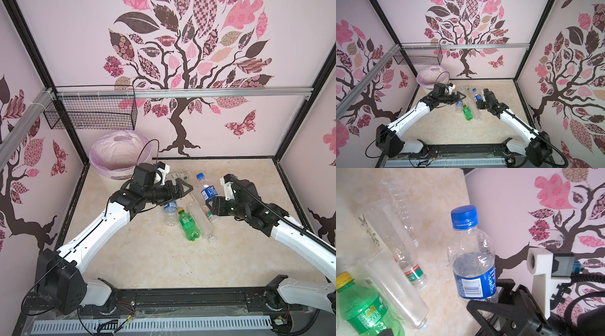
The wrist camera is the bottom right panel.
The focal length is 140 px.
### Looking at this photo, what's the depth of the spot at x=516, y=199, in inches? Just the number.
26.3

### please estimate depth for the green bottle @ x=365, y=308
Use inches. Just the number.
8.0

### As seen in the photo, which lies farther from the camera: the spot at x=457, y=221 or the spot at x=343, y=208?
spot at x=343, y=208

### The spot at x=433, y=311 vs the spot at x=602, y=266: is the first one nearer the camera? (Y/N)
Y.

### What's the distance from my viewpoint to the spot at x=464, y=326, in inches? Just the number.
19.9

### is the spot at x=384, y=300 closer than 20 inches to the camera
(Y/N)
Y.

